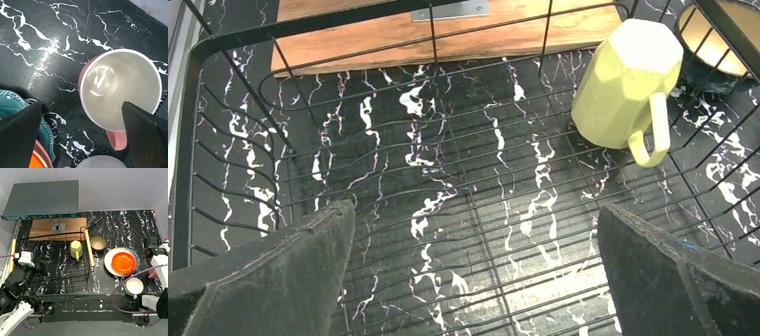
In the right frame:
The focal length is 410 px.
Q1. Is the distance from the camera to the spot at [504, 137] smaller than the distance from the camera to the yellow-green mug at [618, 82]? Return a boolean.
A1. false

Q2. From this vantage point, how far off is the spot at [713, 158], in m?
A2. 0.444 m or so.

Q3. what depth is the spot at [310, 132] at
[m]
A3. Maybe 0.466 m.

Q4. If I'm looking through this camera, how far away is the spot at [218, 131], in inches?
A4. I'd say 18.4 in.

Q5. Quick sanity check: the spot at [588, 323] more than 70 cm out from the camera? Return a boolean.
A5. false

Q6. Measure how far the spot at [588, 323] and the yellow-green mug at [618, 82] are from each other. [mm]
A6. I'd say 211 mm.

